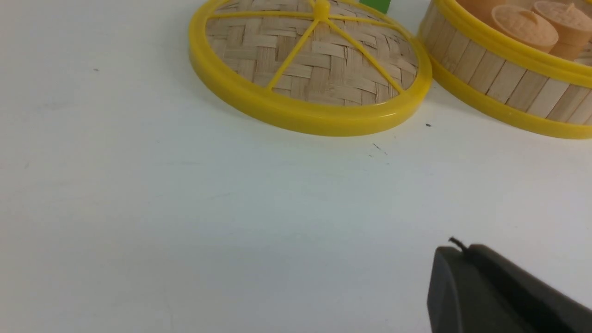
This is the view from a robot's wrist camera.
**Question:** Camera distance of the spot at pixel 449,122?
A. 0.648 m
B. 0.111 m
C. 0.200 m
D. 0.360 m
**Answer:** D. 0.360 m

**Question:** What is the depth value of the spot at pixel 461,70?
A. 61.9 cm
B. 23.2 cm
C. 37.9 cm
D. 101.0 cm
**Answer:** C. 37.9 cm

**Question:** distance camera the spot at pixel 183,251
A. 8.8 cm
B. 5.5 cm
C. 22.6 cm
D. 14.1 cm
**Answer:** C. 22.6 cm

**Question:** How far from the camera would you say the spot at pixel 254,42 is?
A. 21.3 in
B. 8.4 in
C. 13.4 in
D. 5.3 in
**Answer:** C. 13.4 in

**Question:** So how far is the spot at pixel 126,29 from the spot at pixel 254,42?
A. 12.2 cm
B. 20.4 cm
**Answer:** A. 12.2 cm

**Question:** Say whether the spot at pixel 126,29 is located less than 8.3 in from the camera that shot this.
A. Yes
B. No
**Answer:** B. No

